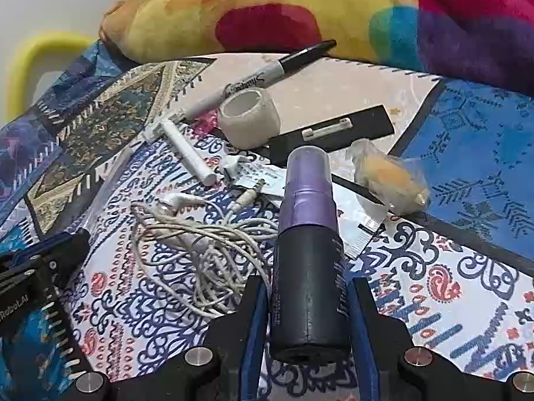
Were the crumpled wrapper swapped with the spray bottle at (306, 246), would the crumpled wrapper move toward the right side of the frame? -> no
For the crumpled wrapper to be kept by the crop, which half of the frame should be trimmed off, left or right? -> left
